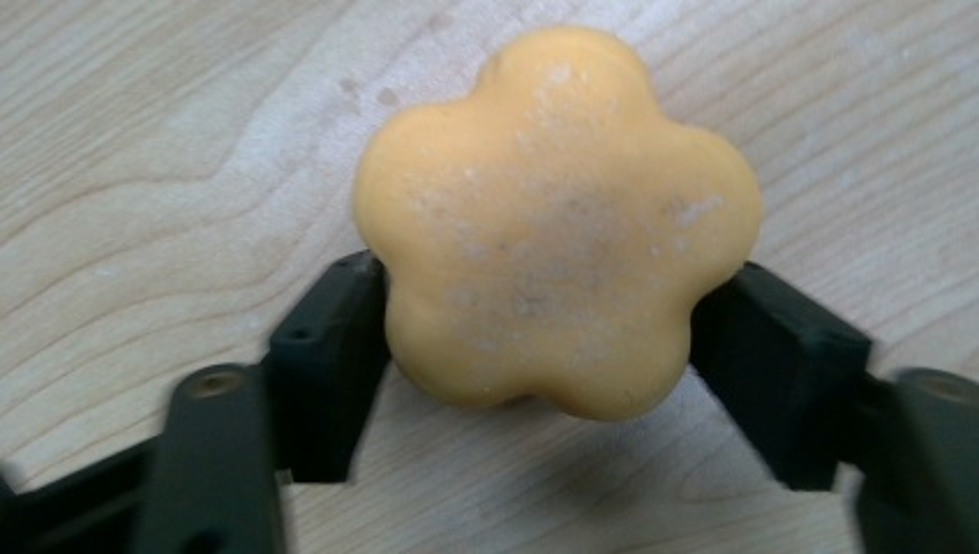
> Planning a pinch grasp on the orange flower-shaped soap: how wide is it?
Options: 5.5 cm | 2.7 cm | 1.9 cm | 3.9 cm
5.5 cm
> what depth is the orange flower-shaped soap at
Options: 14.3 cm | 30.0 cm | 3.3 cm | 6.8 cm
6.8 cm
